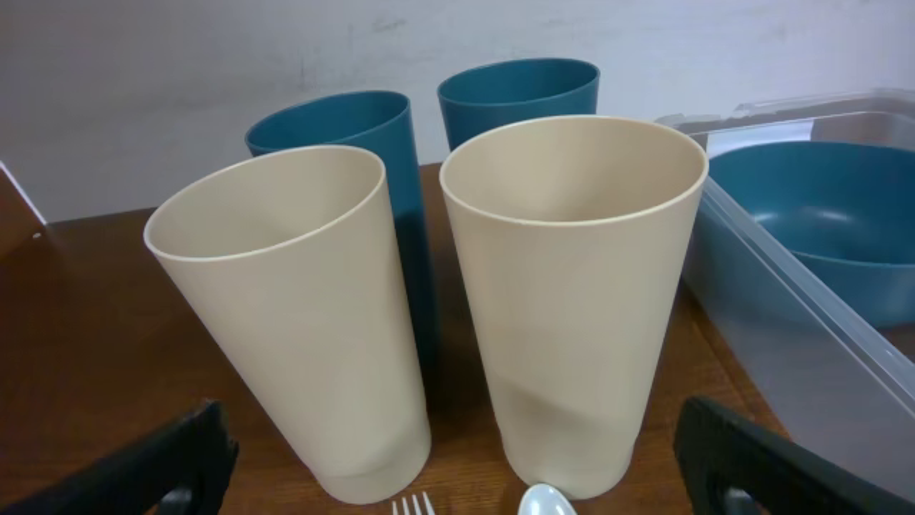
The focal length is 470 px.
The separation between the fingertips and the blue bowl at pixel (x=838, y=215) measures 41.3 centimeters.
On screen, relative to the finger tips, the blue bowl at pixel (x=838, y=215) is higher.
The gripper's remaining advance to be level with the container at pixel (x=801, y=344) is 9.4 centimeters.
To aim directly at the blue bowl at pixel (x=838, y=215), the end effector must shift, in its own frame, down.
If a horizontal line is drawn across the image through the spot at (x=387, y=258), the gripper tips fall below it.
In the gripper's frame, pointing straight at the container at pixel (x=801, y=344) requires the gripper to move down.
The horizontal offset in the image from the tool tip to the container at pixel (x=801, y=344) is 15.0 centimeters right.
